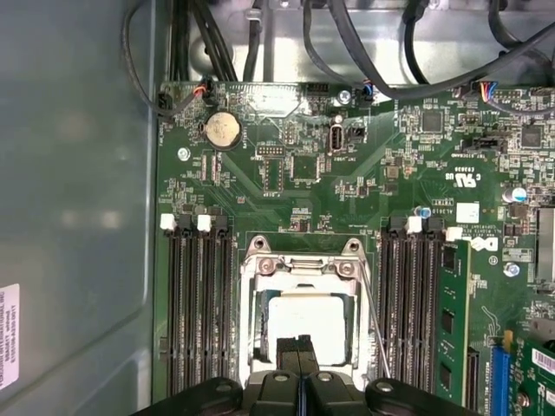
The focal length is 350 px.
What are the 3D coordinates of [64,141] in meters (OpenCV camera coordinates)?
(-0.075, -0.025, 0.122)

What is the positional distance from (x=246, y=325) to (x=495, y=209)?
0.16 metres

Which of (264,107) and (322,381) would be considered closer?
(322,381)

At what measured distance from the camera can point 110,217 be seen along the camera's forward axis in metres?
0.16

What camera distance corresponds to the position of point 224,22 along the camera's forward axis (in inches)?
8.70

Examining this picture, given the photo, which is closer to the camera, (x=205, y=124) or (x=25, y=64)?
(x=25, y=64)

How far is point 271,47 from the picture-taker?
21.8 centimetres

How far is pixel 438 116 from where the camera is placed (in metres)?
0.20

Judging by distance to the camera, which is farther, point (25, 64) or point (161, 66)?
point (161, 66)

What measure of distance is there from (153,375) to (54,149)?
0.491ft

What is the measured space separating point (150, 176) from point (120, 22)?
0.262 ft

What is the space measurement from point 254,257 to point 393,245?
81 mm

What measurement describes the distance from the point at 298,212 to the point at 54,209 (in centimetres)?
12.5

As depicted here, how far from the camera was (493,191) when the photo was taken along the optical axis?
0.20 metres

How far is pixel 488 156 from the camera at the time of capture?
201 millimetres

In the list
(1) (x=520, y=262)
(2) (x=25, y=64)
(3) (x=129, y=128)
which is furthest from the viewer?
(1) (x=520, y=262)

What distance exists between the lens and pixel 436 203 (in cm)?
20.2

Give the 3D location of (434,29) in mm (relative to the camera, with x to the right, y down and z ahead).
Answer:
(100, -114, 214)

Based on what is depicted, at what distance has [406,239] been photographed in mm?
196

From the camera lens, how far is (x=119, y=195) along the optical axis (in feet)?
0.55

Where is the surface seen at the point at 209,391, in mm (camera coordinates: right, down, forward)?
(-20, 53, 101)

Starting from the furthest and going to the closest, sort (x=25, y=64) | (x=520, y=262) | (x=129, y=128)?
1. (x=520, y=262)
2. (x=129, y=128)
3. (x=25, y=64)

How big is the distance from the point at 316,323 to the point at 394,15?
0.20m
